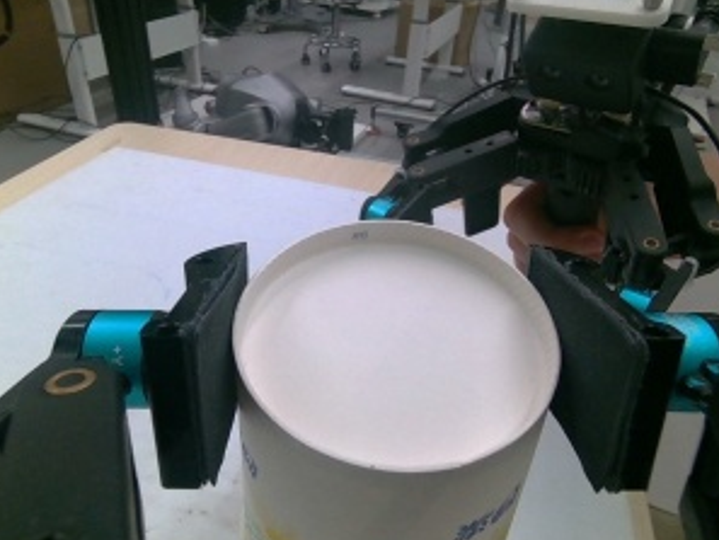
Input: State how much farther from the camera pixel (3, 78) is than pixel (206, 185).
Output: The depth of pixel (3, 78) exceeds that of pixel (206, 185) by 157.7 cm.
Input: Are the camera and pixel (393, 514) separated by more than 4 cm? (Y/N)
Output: Y
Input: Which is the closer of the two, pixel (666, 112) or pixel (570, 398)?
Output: Of pixel (666, 112) and pixel (570, 398), nearest the camera position is pixel (570, 398).
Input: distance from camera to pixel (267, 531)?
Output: The scene depth at pixel (267, 531) is 9.2 cm.
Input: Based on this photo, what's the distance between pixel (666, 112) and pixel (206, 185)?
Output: In the real scene, pixel (666, 112) and pixel (206, 185) are separated by 40.7 cm, point to point.
